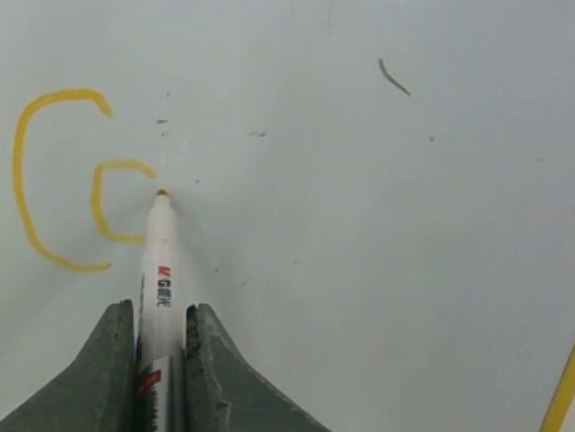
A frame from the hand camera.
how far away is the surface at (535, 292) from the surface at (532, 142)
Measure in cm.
~4.9 cm
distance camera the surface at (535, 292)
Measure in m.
~0.232 m
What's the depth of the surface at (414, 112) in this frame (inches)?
~8.1 in
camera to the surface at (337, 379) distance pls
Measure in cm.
~24.5 cm
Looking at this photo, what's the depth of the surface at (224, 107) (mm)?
~200 mm
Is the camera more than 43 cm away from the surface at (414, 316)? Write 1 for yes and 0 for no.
0
